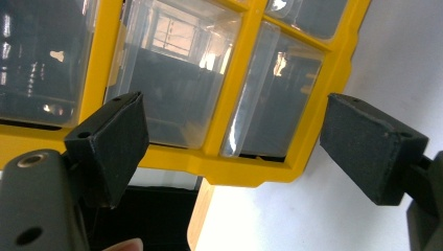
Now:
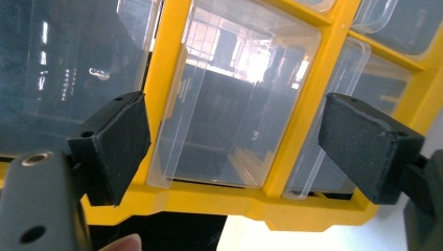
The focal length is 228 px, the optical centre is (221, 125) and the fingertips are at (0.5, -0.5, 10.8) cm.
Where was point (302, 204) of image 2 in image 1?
[235, 161]
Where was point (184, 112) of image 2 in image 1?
[123, 76]
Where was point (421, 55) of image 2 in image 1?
[330, 39]
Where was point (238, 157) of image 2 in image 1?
[188, 128]
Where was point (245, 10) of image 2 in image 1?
[183, 0]
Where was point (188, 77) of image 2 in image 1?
[125, 48]
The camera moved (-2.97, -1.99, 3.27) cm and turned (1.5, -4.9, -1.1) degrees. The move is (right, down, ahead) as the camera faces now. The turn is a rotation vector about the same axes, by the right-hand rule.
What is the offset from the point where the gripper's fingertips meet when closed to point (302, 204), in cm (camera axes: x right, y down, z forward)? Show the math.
In image 1: (235, 161)
Lens distortion: small
Corrected for the turn = (235, 161) rotated by (-1.5, 4.9, 1.1) degrees = (254, 168)
Parallax in x = 254 - 302 = -48 px
Pixels from centre = 254 - 221 = 33 px
Depth = (focal length × move right - pixels from centre × move ahead) / parallax = (228 × (-2.97) - 33 × 3.27) / (-48) = (-677.16 - 107.91) / (-48) = -785.07 / (-48) = 16.4 cm
Right of the camera = (x - centre x) × depth / focal length = (302 - 221) × 16.4 / 228 = 5.8 cm
Down from the camera = (y - centre y) × depth / focal length = (204 - 125) × 16.4 / 228 = 5.7 cm
From the fingertips = (right, down, depth) - fingertips = (5.8, 5.7, 16.4) - (0.5, -0.5, 10.8) = (5.3, 6.2, 5.6) cm
Between the fingers? no
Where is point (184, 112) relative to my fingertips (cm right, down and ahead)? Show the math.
In image 1: (123, 76)
Lens distortion: small
Corrected for the turn = (123, 76) rotated by (-1.5, 4.9, 1.1) degrees = (147, 82)
Parallax in x = 147 - 184 = -37 px
Pixels from centre = 147 - 221 = -74 px
Depth = (focal length × move right - pixels from centre × move ahead) / parallax = (228 × (-2.97) - (-74) × 3.27) / (-37) = (-677.16 - (-241.98)) / (-37) = -435.18 / (-37) = 11.8 cm
Right of the camera = (x - centre x) × depth / focal length = (184 - 221) × 11.8 / 228 = -1.9 cm
Down from the camera = (y - centre y) × depth / focal length = (112 - 125) × 11.8 / 228 = -0.7 cm
From the fingertips = (right, down, depth) - fingertips = (-1.9, -0.7, 11.8) - (0.5, -0.5, 10.8) = (-2.4, -0.2, 1.0) cm
Between the fingers? maybe
